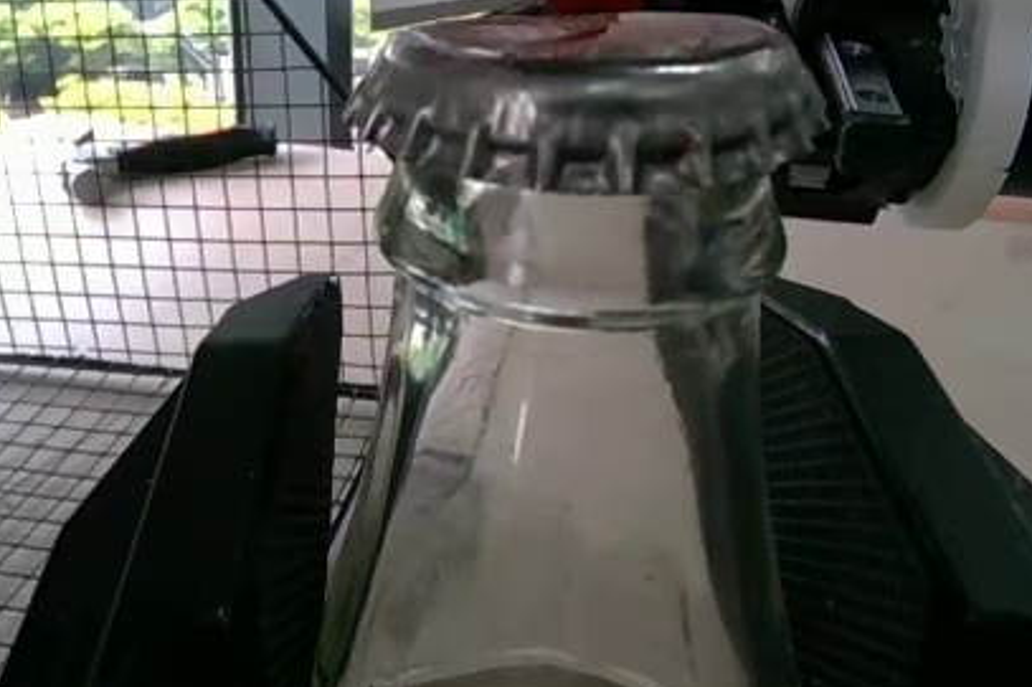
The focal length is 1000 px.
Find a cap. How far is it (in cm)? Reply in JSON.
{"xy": [635, 102], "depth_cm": 6.8}
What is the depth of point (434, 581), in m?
0.078
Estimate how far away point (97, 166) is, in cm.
66.1
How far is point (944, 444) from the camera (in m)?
0.068
